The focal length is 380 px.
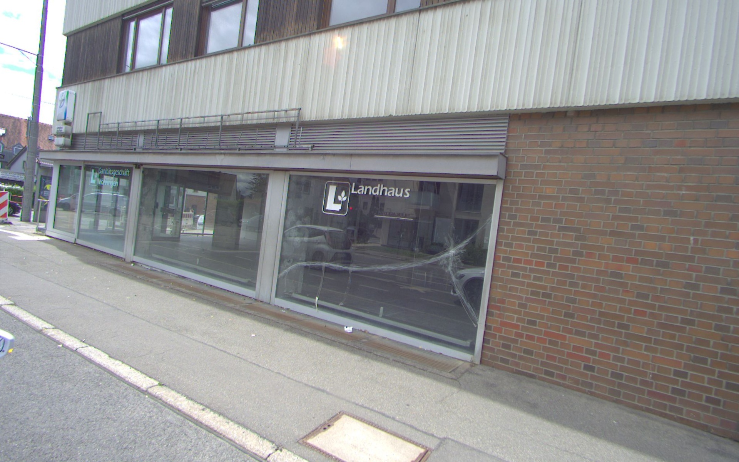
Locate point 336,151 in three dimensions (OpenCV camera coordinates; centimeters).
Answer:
(-54, -135, 596)

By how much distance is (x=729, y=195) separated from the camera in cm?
354

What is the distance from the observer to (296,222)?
22.4 ft

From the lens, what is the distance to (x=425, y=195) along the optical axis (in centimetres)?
1091

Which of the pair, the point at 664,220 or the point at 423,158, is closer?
the point at 664,220

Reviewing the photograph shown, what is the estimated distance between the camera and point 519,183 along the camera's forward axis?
4528 mm

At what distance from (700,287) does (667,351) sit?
67 cm

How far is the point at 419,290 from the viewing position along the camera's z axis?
1005 centimetres

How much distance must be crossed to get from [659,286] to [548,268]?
1.03 m

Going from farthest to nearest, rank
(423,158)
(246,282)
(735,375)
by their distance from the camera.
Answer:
(246,282), (423,158), (735,375)

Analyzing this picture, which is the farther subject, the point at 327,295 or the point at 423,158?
the point at 327,295

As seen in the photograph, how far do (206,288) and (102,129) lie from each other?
608 cm

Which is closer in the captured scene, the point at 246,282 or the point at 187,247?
the point at 246,282

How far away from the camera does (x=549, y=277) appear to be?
14.2ft

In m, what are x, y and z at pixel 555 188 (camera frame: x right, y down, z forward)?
(2.10, -0.58, 4.33)

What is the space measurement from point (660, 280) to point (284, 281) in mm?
5337

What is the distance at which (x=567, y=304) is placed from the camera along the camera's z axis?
423cm

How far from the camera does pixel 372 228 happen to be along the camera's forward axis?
19160 mm

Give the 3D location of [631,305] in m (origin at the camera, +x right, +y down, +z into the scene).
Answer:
(2.68, 0.63, 3.91)

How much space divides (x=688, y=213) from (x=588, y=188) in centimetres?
90

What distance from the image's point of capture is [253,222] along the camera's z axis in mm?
21067

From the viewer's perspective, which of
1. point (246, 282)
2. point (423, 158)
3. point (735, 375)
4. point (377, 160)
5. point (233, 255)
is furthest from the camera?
point (233, 255)

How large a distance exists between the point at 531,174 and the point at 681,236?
1.54m
